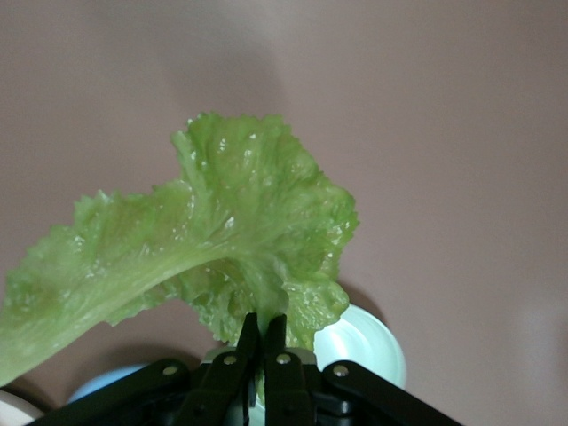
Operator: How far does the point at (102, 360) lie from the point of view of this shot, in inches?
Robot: Depth: 15.2 inches.
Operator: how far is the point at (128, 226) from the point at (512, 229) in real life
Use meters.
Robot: approx 0.384 meters
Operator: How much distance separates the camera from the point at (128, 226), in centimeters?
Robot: I'd estimate 13.2 centimeters.
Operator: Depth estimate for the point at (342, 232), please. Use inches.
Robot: The camera is 5.5 inches from the point at (342, 232).
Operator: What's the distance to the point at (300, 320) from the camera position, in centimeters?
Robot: Depth: 15.1 centimeters.
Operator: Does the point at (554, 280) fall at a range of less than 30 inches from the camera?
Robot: yes
